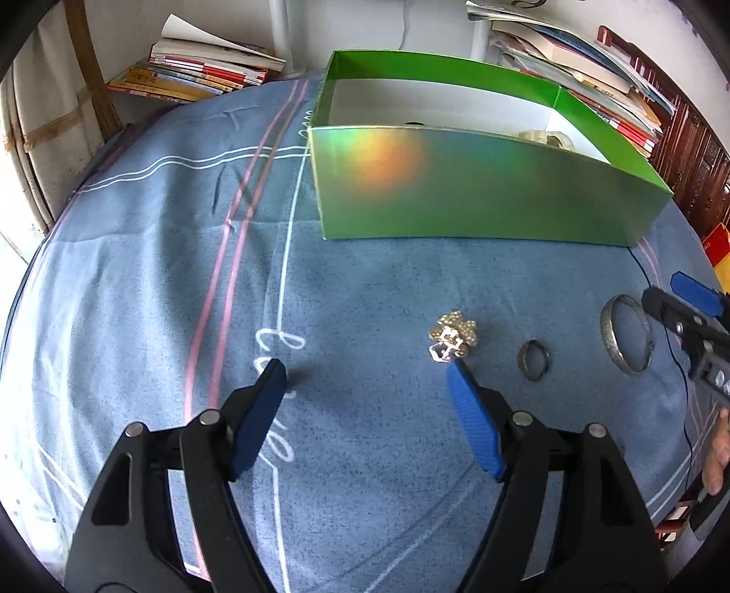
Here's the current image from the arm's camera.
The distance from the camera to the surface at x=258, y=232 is 0.170 meters.
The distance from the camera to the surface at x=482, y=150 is 0.109 meters.
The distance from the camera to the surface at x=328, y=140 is 0.106 meters.
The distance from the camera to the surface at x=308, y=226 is 0.172 meters.
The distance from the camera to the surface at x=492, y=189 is 0.129 meters.
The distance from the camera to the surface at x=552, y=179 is 0.120 meters.
